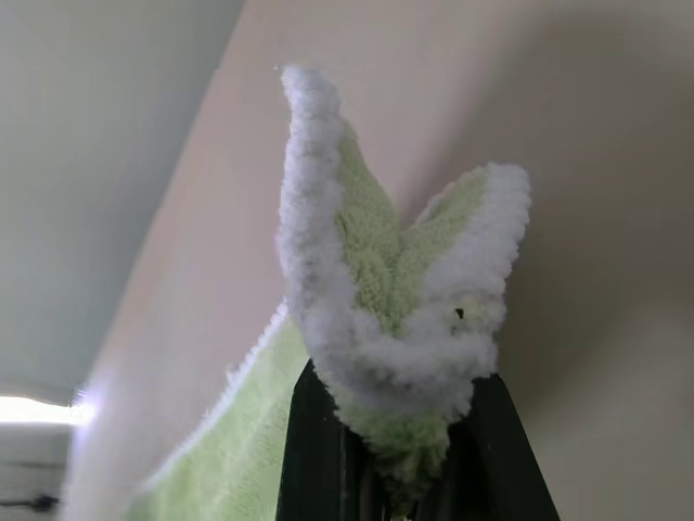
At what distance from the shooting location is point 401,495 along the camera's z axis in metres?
0.060

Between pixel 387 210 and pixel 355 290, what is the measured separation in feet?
0.085

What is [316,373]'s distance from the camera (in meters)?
0.061

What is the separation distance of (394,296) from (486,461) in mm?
26

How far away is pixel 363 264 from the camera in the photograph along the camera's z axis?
0.225ft

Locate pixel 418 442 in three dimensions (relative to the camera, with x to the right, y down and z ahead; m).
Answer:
(0.011, 0.025, 0.060)

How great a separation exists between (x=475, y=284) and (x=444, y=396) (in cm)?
1.7

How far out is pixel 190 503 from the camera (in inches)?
10.25

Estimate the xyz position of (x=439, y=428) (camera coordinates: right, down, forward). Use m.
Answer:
(0.014, 0.024, 0.061)

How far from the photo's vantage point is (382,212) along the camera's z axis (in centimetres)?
8.1

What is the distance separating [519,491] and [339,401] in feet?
0.084

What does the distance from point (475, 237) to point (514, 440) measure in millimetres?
32

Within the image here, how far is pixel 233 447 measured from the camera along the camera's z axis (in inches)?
9.01

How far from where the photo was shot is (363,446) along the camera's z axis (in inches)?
2.30

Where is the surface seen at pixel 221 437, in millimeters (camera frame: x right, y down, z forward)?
(-68, 101, 244)

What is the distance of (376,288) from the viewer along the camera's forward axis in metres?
0.067

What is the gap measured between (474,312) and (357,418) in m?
0.023

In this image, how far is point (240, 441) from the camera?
224 mm
